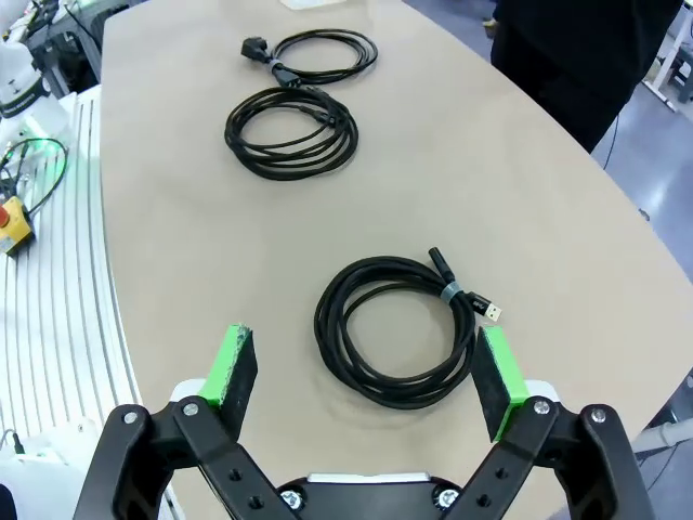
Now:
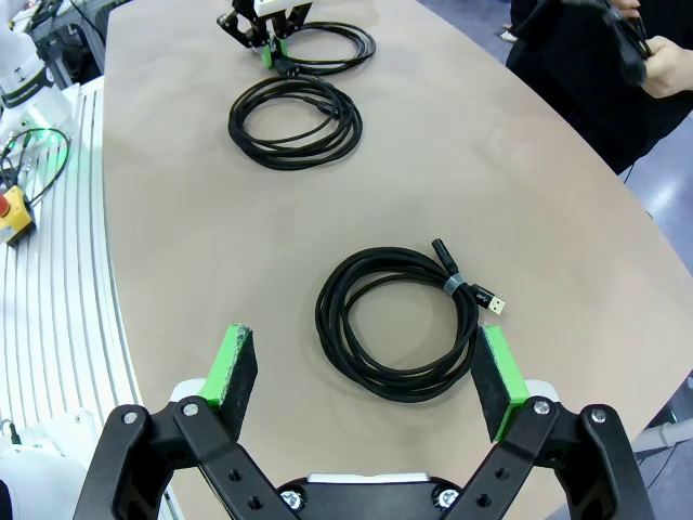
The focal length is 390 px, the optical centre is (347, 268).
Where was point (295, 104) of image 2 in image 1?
[291, 113]
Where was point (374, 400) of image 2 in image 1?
[372, 407]
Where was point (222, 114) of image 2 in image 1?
[219, 124]
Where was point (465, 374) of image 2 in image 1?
[463, 380]
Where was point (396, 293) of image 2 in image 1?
[394, 301]
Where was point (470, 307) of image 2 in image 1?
[467, 314]
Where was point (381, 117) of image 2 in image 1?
[377, 125]
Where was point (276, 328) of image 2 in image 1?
[276, 338]
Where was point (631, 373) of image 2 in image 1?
[628, 376]
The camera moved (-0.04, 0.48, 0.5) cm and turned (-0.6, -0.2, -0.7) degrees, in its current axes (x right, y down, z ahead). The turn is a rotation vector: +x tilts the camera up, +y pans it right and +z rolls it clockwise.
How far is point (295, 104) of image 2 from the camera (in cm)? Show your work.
Match in image 1: (291, 113)
Lens distortion: too large to triangulate
Estimated depth ≈ 46.4 cm
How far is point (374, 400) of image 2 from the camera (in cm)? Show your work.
Match in image 1: (372, 407)
Lens distortion: small
Without the rotation = (372, 407) rotated by (0.6, 0.2, 0.7) degrees = (372, 403)
Shift in y = 403 − 400 = 3 px, too small to triangulate
Estimated depth ≈ 29.9 cm
